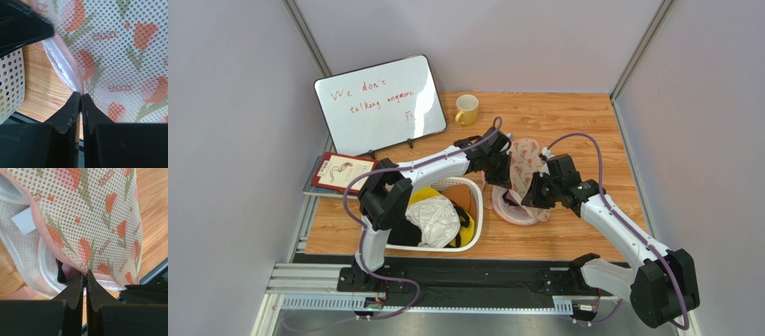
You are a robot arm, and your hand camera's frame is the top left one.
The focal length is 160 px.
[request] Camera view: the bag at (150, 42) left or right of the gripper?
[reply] right
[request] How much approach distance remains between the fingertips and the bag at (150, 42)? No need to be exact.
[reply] 3 cm
